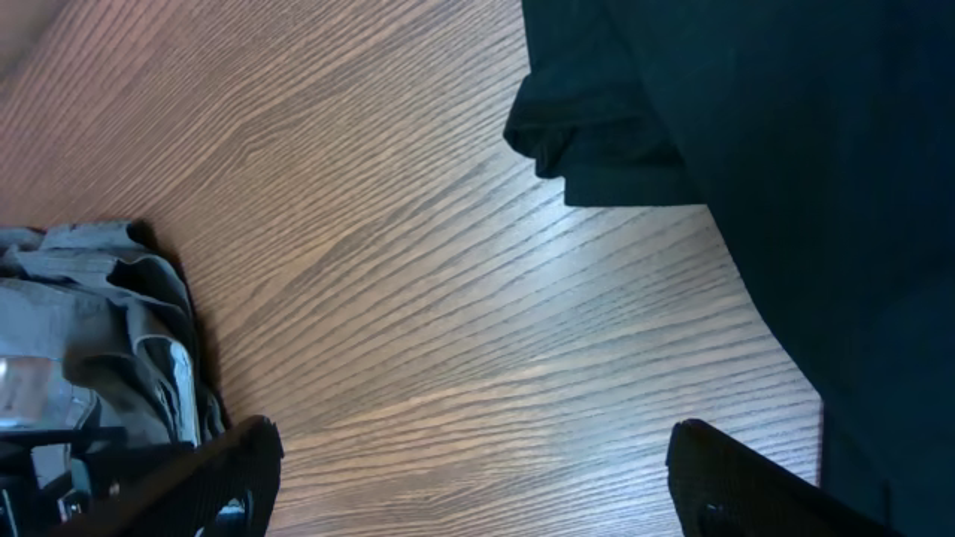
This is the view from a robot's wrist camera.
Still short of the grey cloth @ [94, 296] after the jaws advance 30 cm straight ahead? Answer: no
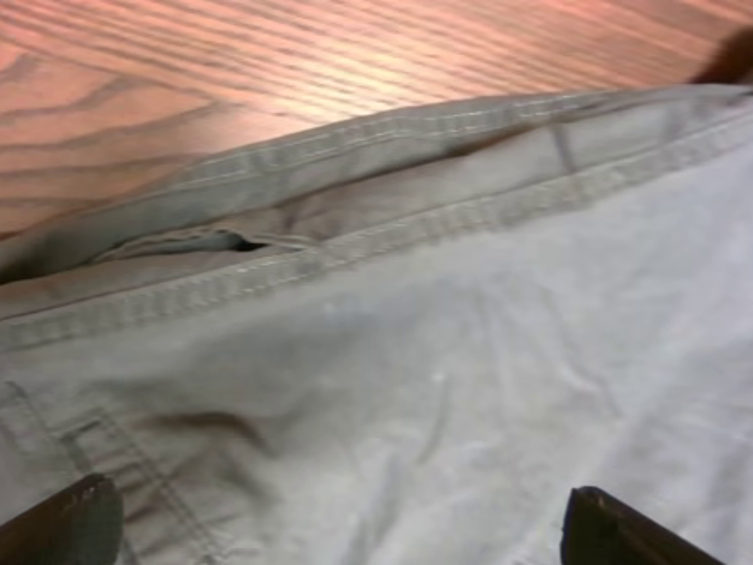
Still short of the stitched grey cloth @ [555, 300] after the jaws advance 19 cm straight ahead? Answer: no
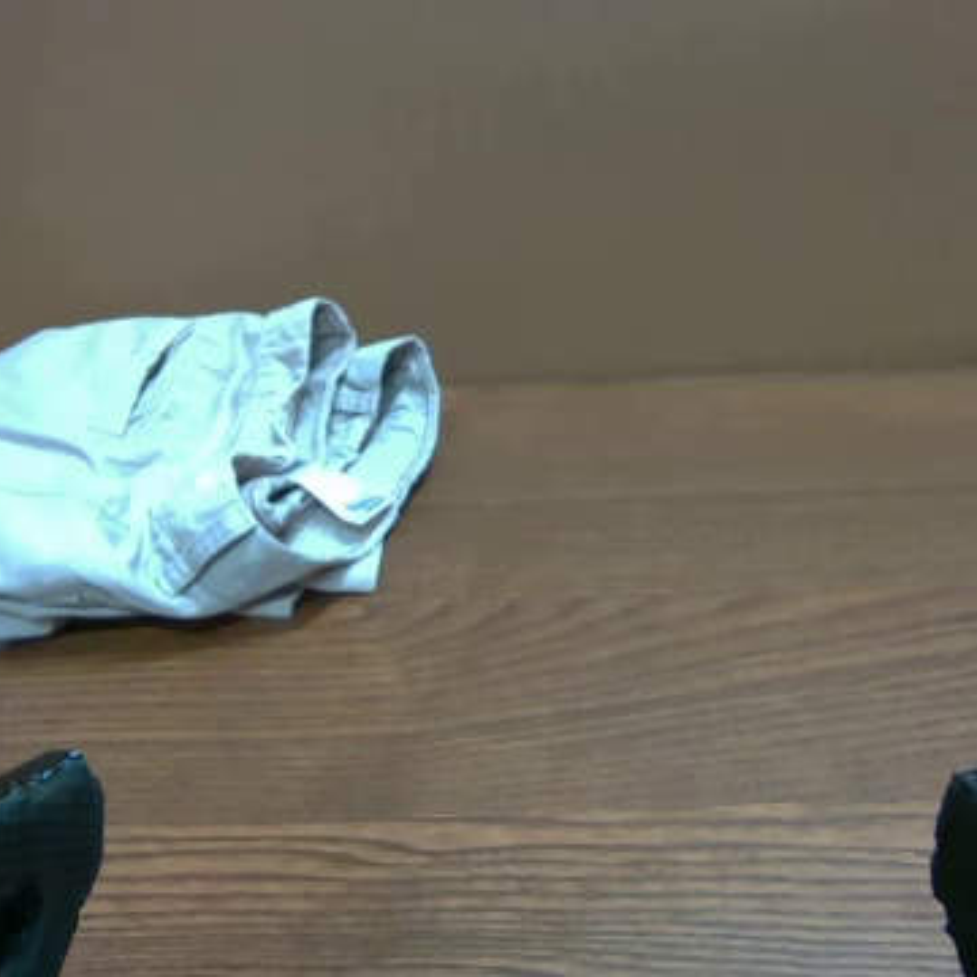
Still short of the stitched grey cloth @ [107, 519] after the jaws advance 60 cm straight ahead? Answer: no
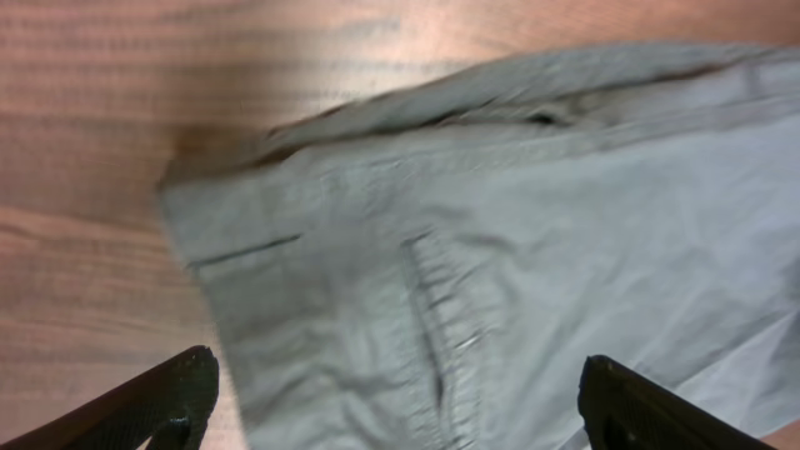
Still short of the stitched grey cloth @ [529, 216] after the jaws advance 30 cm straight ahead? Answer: no
